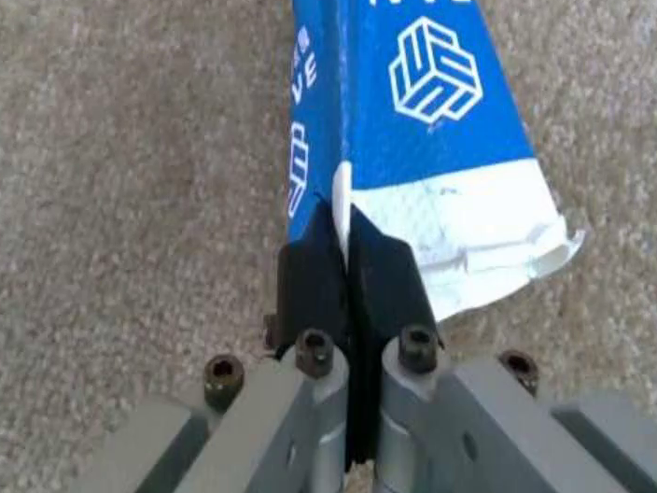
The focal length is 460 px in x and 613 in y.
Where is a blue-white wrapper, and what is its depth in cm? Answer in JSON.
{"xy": [407, 131], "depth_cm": 15.3}
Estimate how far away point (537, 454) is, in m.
0.065
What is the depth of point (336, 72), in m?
0.144
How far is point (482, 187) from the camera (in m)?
0.149
